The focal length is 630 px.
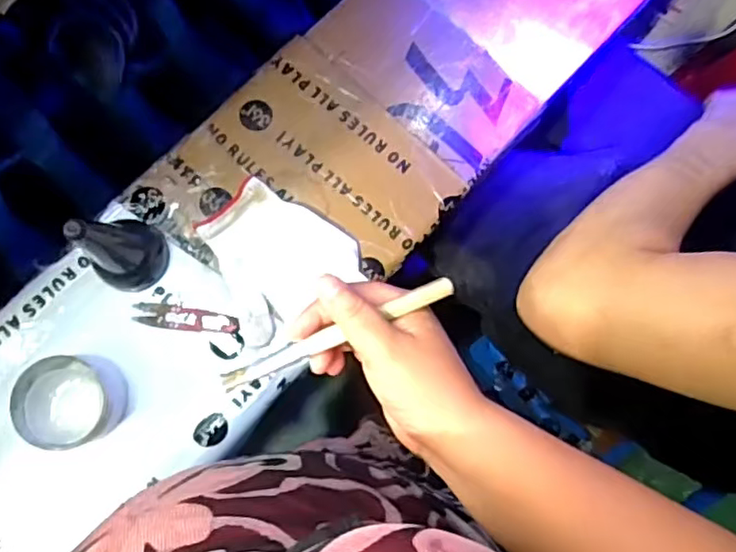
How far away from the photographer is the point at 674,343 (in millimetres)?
410

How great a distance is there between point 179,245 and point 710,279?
0.47 meters

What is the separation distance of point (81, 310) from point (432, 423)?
413mm

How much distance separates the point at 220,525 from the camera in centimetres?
33.8

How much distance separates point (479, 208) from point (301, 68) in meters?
0.29

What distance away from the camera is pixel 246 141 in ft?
2.14

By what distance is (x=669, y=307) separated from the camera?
40.4 cm

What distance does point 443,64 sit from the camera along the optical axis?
0.68 meters

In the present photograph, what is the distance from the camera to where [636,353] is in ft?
1.40

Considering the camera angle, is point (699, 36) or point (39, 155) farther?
point (699, 36)

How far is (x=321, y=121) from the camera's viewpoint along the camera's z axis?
25.87 inches

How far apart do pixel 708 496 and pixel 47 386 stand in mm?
731

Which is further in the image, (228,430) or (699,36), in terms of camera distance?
(699,36)

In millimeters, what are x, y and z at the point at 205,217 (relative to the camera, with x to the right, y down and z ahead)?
(-165, -59, 634)

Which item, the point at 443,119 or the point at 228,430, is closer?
the point at 228,430

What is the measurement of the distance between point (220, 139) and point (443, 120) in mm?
237

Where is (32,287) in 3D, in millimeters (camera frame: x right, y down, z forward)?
(-328, 11, 611)

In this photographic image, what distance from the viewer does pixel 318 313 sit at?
1.206 ft

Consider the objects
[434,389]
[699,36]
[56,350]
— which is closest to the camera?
[434,389]

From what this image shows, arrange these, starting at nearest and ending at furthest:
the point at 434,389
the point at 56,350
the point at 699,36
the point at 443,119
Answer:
the point at 434,389 → the point at 56,350 → the point at 443,119 → the point at 699,36

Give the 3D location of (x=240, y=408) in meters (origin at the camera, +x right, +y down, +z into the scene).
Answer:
(-0.124, 0.128, 0.607)

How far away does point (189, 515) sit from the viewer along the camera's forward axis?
35.3 centimetres

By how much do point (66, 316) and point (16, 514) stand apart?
0.19 metres
